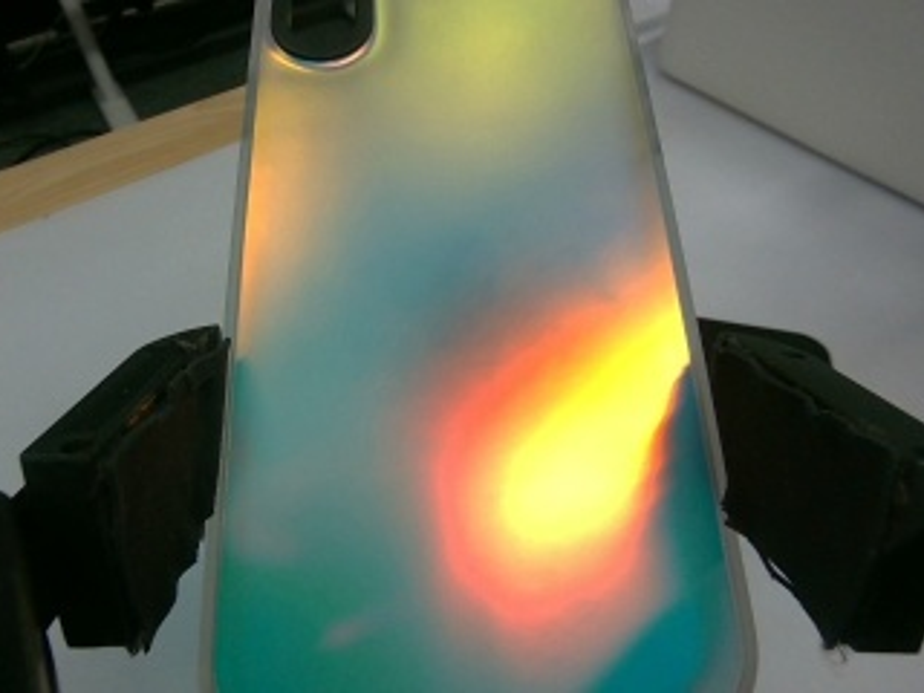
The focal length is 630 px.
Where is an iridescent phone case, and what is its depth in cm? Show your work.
Position in the image: (477, 544)
Opposite edges: (235, 346), (697, 346)
Apparent span = 697 − 235 = 462 px
True span ≈ 6.4 cm
Distance = focal length × true span ÷ apparent span = 630 × 6.4 ÷ 462 = 8.7 cm
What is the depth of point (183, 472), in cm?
7.7
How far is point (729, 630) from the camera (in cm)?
7.8
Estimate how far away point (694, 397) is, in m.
0.085
